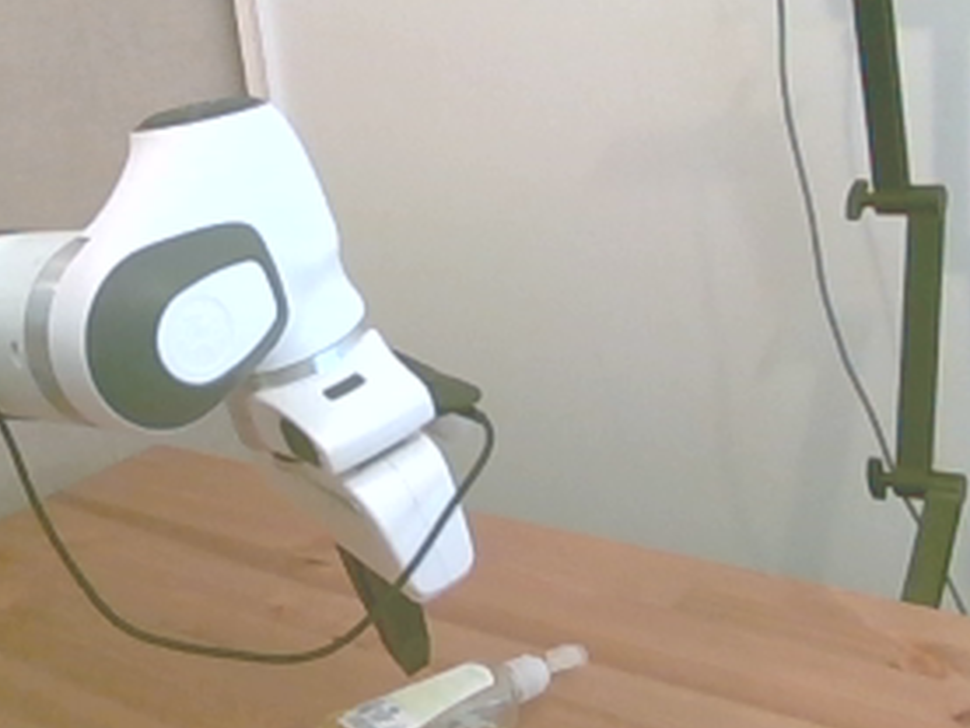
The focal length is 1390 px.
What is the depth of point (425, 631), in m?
0.79
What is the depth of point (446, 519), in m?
0.68
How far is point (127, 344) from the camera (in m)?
0.60
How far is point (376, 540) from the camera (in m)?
0.70
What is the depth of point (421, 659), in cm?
79.6
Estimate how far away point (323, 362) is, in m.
0.69
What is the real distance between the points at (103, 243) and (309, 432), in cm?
13.5
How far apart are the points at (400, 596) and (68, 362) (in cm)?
25.9
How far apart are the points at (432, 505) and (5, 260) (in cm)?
23.7
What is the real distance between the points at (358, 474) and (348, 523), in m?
0.07
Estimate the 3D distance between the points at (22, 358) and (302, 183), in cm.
15.7
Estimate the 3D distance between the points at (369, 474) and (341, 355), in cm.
6.4
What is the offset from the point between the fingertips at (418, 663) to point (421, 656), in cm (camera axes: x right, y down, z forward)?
0.2, -0.7, -1.0
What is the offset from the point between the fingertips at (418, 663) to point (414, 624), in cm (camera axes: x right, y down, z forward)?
-0.3, -2.7, -2.1
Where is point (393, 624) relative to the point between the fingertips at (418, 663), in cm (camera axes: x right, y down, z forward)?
-1.5, -2.9, -3.0
